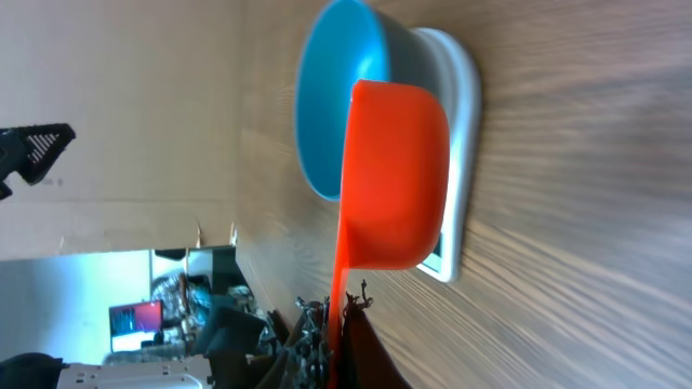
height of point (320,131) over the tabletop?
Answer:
3.1in
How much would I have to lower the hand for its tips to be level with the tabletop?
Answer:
7.7in
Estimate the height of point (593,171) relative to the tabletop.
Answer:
0.0in
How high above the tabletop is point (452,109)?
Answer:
1.3in
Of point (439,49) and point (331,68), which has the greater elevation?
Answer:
point (331,68)
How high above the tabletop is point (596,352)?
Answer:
0.0in
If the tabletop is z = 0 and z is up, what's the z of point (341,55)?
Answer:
2.8in
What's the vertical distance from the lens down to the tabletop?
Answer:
9.5in
